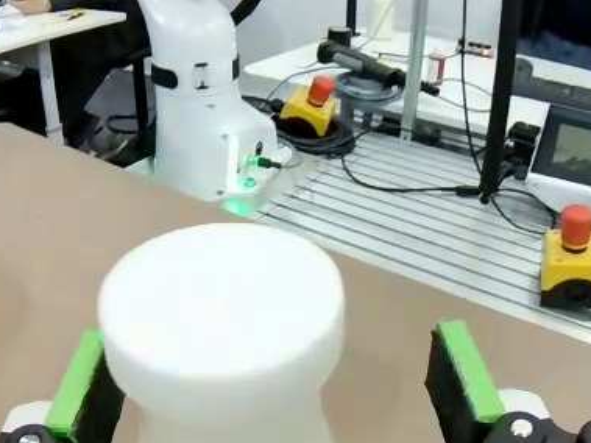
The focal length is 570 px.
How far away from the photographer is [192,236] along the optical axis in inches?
5.21

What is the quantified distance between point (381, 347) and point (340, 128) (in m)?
0.657

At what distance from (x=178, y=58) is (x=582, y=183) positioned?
55.7 cm

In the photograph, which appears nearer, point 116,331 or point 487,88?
point 116,331

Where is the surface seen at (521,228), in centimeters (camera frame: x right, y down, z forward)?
(30.1, 1.2, 71.2)

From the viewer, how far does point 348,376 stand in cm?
31.9

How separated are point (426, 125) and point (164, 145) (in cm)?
46.4

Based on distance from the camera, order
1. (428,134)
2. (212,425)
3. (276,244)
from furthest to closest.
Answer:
(428,134)
(276,244)
(212,425)

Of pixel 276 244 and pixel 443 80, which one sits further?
pixel 443 80

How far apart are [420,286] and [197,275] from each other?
0.294 m

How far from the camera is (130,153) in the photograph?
2434 mm

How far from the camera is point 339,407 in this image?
0.299 m

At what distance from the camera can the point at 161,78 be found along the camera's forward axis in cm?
67.7

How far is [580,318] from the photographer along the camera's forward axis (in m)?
0.559

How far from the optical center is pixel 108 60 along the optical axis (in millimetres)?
2164

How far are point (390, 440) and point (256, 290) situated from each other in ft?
0.656

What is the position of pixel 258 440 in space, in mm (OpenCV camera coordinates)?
(-7, 46, 112)

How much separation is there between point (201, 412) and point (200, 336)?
0.014 meters

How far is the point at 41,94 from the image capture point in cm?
195.2

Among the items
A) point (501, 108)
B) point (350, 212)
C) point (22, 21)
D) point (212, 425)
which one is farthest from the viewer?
point (22, 21)

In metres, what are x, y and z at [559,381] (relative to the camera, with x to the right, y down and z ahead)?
(0.159, 0.098, 0.309)

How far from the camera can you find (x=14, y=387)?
11.70 inches

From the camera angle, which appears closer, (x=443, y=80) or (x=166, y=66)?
(x=166, y=66)
